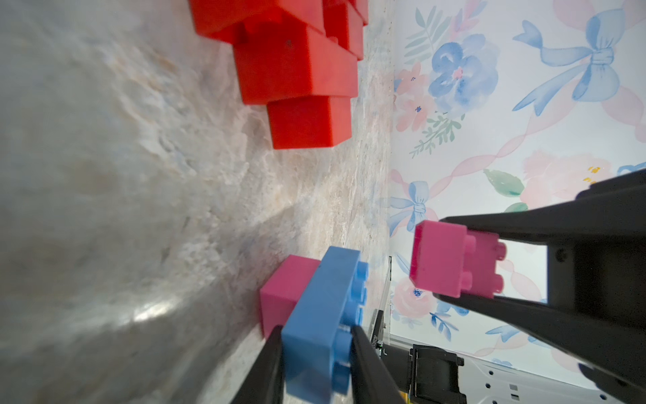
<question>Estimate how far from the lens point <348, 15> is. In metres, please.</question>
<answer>Approximately 0.105 m.</answer>
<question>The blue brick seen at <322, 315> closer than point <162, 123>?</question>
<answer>No.</answer>
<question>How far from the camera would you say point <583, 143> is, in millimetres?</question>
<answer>That's 458 mm.</answer>
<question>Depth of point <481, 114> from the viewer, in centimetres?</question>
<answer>Around 50.2 cm.</answer>
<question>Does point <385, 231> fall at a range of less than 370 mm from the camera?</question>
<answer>No.</answer>
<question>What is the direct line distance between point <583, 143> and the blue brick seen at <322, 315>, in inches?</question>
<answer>26.5 in or so.</answer>
